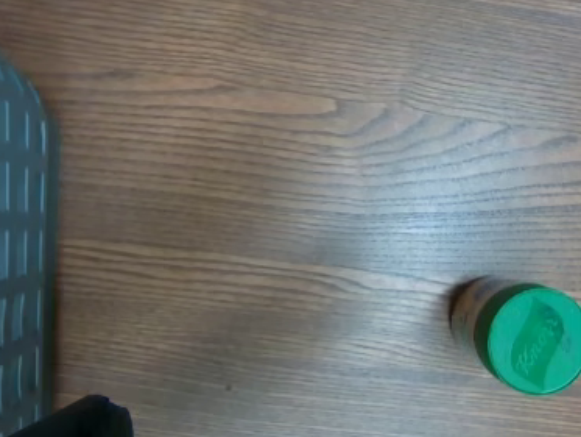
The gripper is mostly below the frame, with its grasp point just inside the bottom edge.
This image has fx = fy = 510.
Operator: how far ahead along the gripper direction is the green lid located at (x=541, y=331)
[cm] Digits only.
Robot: 18.0
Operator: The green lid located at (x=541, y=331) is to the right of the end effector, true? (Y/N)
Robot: Y.
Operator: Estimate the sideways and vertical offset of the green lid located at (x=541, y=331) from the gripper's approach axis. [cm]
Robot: 10.5 right, then 10.6 down
